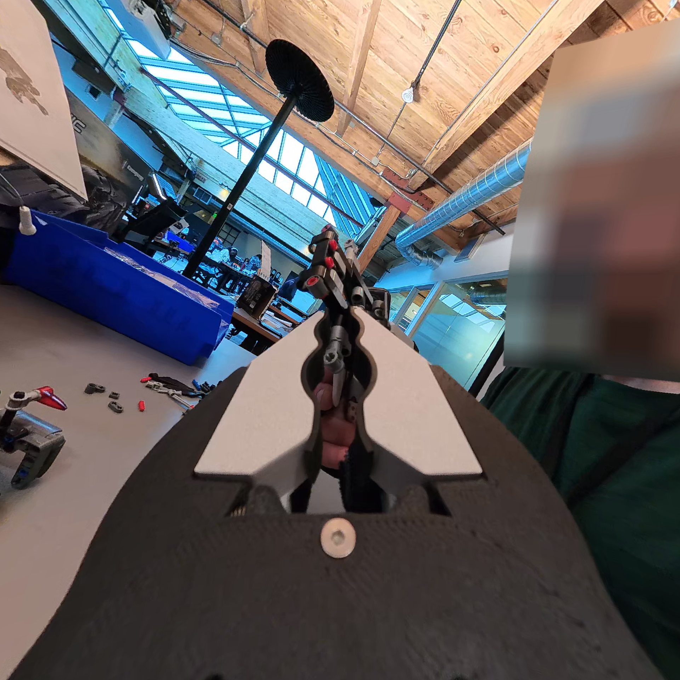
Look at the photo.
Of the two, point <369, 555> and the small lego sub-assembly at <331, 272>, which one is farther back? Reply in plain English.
The small lego sub-assembly at <331, 272> is the more distant one.
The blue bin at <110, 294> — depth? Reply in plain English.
It's about 17 inches away.
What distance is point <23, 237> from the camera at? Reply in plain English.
Estimated at 15 inches.
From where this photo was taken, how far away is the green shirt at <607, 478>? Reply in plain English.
Roughly 10 inches.
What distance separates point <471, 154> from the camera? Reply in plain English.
The camera is 131 inches from point <471, 154>.
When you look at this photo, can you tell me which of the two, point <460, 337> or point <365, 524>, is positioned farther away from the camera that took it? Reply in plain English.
I'd go with point <460, 337>.
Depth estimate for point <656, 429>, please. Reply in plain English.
Its depth is about 10 inches.
